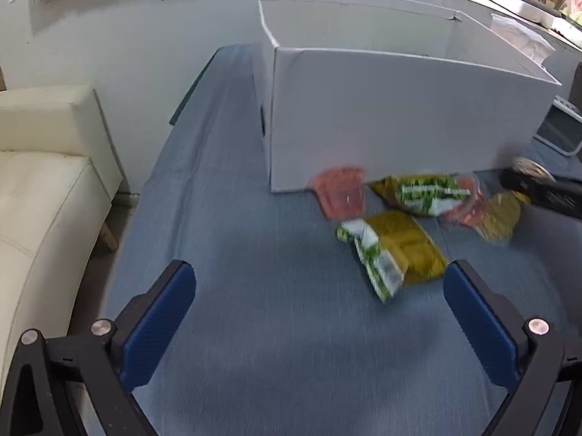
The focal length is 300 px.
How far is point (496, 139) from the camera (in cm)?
26.3
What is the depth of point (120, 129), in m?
0.663
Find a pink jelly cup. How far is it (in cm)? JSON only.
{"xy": [339, 188], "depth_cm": 21.9}
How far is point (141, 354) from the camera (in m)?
0.062
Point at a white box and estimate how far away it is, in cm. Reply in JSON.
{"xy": [382, 84], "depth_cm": 18.8}
